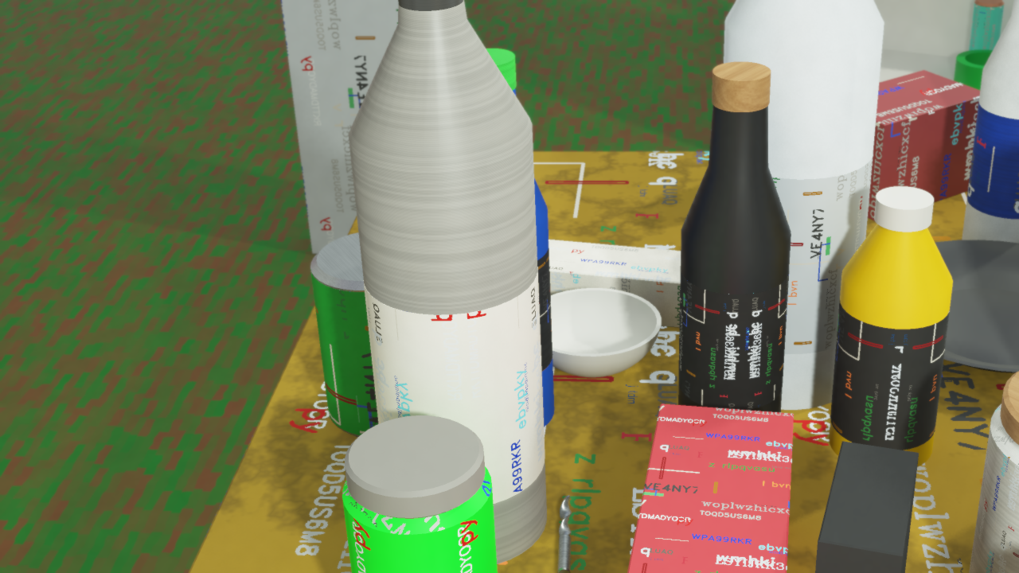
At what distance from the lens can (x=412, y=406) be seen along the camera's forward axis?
2.280ft

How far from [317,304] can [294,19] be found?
164.5 cm

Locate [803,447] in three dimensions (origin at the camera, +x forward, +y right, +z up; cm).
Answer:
(82.1, 17.4, -9.5)

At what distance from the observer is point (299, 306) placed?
2.421 meters

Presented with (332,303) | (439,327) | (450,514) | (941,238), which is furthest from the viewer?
(941,238)

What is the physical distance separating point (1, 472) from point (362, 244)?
152.6cm

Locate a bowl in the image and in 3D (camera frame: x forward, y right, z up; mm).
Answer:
[601, 331], at (938, 62, -30)

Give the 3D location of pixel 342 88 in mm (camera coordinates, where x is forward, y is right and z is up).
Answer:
(2429, -291, 345)

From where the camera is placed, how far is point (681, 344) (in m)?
0.794

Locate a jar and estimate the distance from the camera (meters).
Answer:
(419, 499), 0.608 meters

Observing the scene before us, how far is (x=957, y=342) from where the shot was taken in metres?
0.910

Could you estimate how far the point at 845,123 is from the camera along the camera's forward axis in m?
0.772

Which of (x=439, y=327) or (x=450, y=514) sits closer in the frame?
(x=450, y=514)

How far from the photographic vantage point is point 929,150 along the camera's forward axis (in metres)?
1.079

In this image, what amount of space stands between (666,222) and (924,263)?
0.367m

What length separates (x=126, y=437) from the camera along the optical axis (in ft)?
6.841

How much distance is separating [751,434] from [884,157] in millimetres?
414

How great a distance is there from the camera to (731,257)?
742 millimetres
